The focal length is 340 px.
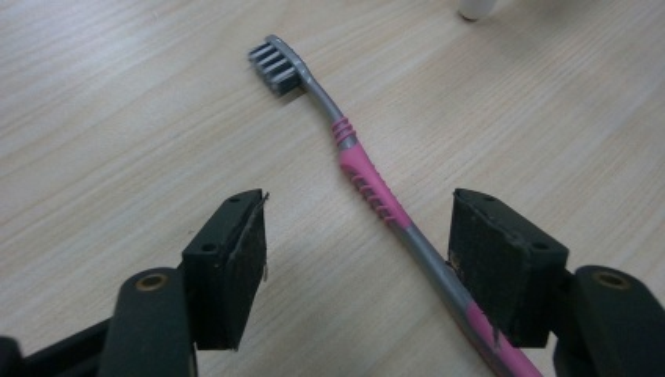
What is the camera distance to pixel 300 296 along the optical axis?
11.8 cm

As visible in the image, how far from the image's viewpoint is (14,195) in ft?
0.421

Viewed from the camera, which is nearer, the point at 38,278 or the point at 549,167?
the point at 38,278

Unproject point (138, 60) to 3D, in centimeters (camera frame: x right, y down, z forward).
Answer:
(-9.0, -5.9, 15.7)

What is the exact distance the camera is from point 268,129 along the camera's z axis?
0.474ft

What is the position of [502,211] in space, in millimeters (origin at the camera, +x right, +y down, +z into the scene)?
(41, 5, 83)

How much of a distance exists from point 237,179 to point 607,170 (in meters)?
0.154

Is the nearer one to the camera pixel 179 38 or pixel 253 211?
pixel 253 211

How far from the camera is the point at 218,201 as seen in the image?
0.430 feet

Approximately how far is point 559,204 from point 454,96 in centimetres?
6.3

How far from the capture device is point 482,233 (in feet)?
0.268

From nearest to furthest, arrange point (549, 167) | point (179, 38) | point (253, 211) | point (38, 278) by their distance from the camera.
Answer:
point (253, 211) → point (38, 278) → point (549, 167) → point (179, 38)

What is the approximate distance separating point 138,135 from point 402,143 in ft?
0.362

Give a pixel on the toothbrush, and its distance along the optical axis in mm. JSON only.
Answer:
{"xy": [369, 184], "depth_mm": 130}

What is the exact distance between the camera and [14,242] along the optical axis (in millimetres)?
122

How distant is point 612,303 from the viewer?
5.6 centimetres

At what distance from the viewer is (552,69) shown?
0.163m

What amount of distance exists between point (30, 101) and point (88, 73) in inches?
1.01
